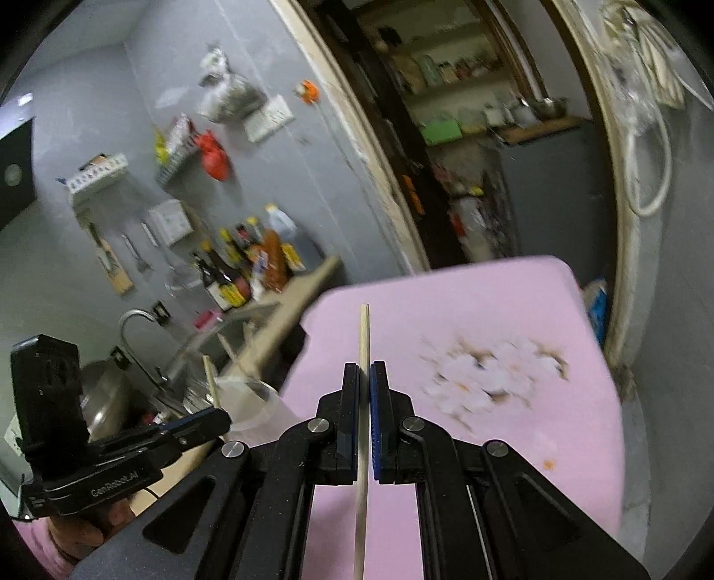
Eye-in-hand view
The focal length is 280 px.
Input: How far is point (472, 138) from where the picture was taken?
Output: Around 1.54 m.
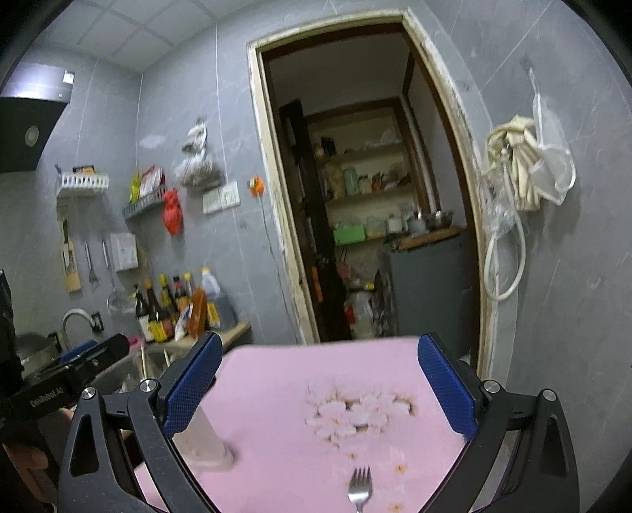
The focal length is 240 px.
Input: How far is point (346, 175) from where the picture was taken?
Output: Around 2.00 m.
